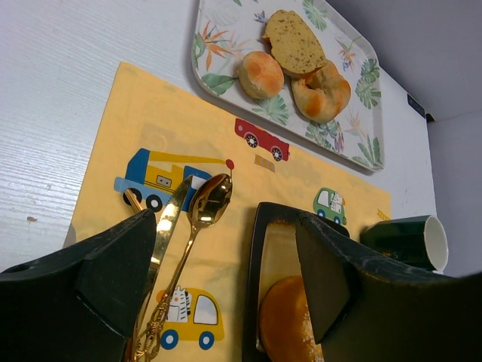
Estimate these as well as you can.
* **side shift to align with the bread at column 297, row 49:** 9.5 centimeters to the right
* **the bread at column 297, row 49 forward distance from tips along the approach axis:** 35.4 centimeters
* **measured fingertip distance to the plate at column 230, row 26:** 36.0 centimeters
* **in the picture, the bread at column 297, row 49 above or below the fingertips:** above
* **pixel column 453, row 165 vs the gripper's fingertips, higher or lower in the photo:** higher
